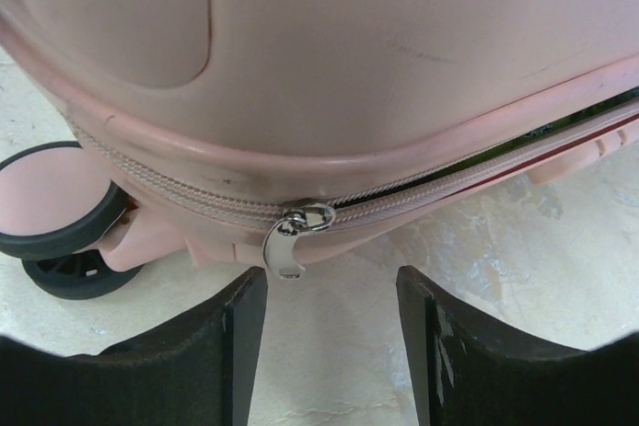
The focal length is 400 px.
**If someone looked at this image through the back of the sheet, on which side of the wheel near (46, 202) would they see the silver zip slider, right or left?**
Left

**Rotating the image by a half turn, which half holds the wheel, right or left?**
Right

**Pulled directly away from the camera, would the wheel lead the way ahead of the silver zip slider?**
Yes

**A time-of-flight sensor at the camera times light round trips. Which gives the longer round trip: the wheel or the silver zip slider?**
The wheel

